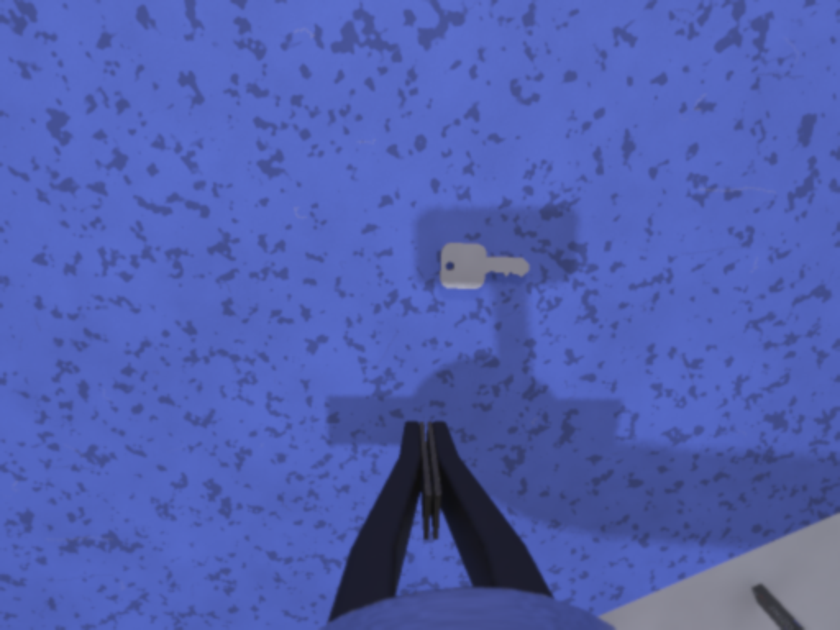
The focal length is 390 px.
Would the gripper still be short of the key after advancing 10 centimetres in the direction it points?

No.

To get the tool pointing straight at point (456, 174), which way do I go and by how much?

To center point (456, 174) on the tool axis, the gripper moves 1.6 centimetres to the right and 9.0 centimetres up.

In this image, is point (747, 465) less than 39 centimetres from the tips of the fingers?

Yes.

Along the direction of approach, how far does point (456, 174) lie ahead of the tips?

The forward offset of point (456, 174) from the gripper's fingertips along the approach axis is 5.3 centimetres.

